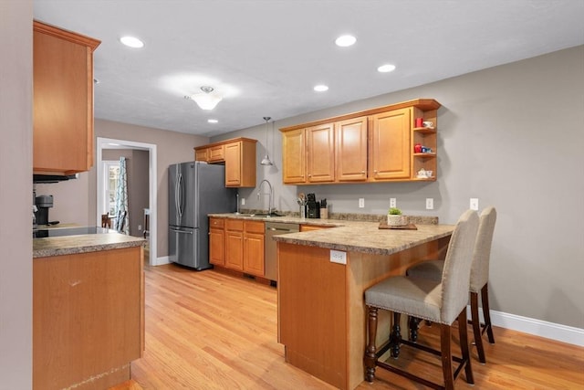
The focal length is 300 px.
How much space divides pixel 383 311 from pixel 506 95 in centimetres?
231

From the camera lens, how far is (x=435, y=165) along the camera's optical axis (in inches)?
127

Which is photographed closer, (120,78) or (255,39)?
(255,39)

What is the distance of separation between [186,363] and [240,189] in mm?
3617

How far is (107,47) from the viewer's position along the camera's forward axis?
2469 mm

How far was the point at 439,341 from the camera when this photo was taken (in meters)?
2.54

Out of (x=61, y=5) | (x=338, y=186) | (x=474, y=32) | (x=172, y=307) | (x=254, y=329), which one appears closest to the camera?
(x=61, y=5)

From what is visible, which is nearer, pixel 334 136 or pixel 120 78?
pixel 120 78

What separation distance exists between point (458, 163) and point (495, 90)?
29.0 inches

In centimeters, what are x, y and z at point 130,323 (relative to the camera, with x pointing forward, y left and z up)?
(200, 106, -85)

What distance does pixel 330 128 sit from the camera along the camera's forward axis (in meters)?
3.80

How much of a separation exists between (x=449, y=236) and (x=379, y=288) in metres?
1.39

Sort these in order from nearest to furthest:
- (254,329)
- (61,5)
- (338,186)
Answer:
(61,5) → (254,329) → (338,186)

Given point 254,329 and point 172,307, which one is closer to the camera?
point 254,329

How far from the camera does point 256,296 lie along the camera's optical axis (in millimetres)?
3670

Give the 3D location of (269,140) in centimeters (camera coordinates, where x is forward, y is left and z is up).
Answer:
(503, 37, 91)

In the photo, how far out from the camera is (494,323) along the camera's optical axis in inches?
113

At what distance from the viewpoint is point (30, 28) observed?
787 mm

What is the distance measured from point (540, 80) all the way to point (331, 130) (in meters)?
2.04

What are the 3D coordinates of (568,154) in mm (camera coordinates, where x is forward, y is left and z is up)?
(2543, -2313, 337)

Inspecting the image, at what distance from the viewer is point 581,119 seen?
8.16 ft

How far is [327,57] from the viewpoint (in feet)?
8.87

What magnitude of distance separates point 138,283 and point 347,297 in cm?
137
